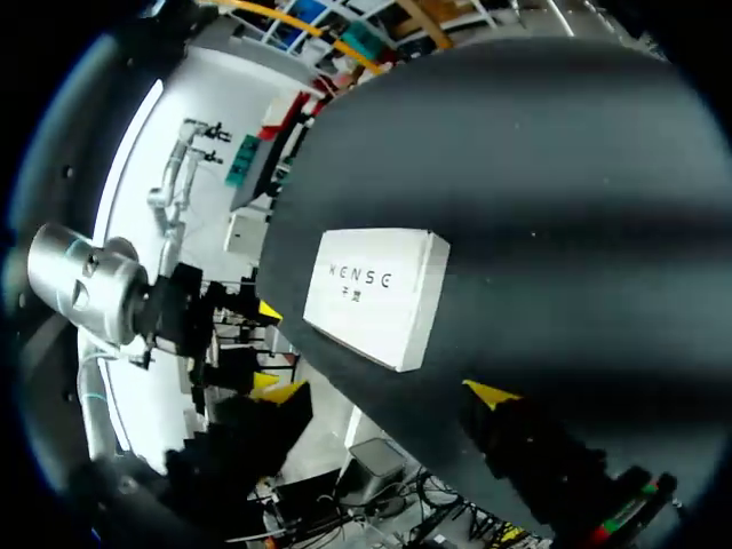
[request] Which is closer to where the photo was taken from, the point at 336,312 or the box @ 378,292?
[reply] The box @ 378,292.
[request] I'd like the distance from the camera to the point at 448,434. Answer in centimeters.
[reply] 22.1 centimeters.
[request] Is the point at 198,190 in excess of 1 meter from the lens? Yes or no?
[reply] Yes.
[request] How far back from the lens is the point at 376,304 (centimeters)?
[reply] 26.6 centimeters.
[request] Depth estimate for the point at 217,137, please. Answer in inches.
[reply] 37.6 inches.
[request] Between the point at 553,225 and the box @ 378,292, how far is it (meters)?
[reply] 0.199 meters.
